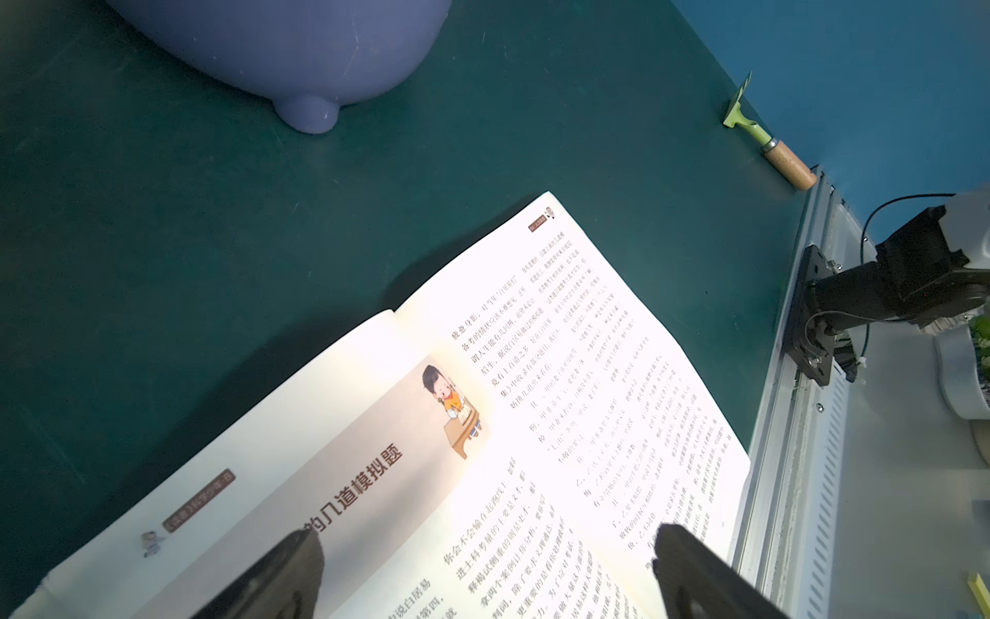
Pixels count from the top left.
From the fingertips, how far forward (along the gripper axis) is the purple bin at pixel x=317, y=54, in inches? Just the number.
5.4
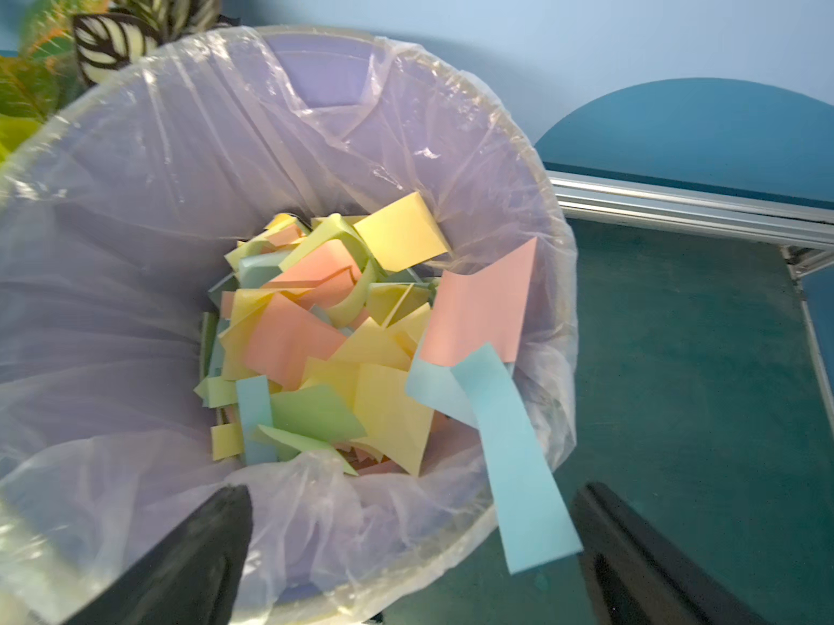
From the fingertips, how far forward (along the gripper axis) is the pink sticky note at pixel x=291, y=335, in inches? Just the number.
6.1
